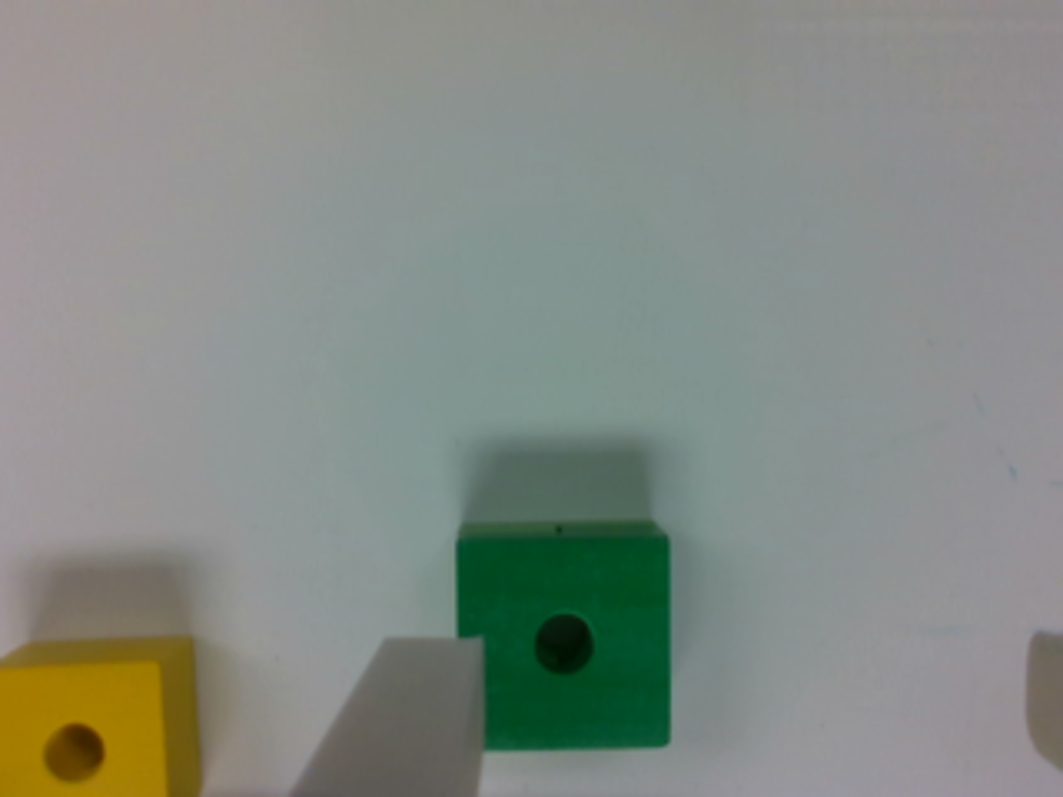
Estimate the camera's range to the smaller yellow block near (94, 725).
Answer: I'd say 272 mm.
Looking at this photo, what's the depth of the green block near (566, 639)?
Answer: 283 mm.
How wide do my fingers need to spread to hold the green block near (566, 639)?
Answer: Looks like 55 mm.
